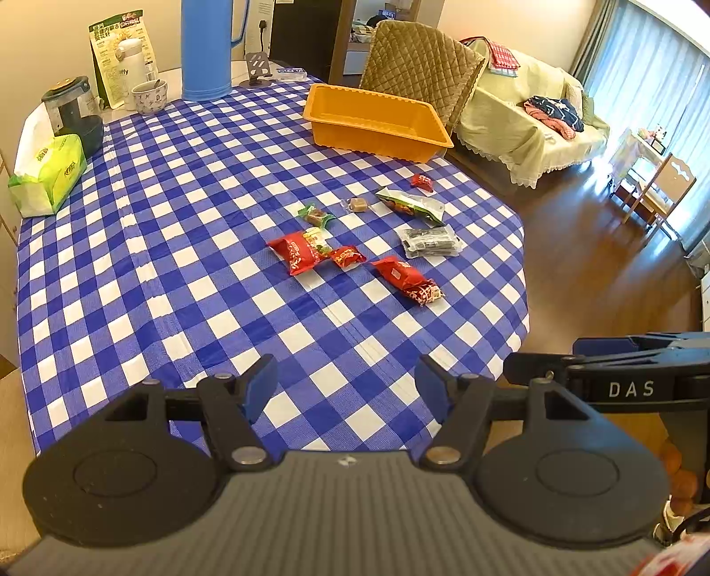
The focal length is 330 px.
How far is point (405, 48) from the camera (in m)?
0.95
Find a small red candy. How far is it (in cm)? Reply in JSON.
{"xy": [344, 257], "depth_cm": 39.0}
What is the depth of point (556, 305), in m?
1.56
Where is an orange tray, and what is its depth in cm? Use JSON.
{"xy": [412, 122], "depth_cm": 69.4}
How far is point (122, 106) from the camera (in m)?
0.63
